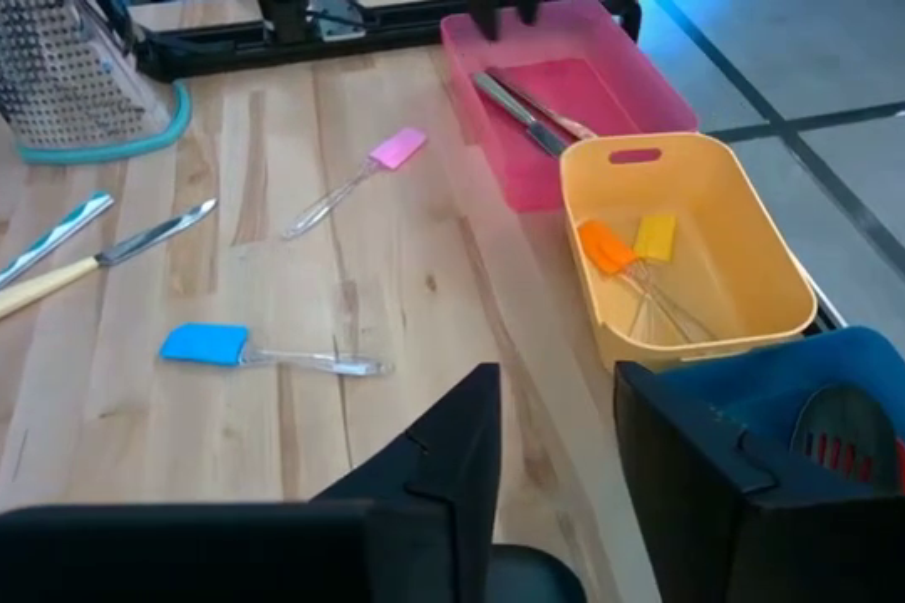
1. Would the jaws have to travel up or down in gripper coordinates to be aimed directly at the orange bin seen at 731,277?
The gripper should go down.
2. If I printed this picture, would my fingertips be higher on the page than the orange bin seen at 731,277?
No.
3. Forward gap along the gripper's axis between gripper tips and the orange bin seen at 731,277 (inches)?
The orange bin seen at 731,277: 13.0 in.
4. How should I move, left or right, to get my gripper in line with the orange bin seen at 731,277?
Should be right.
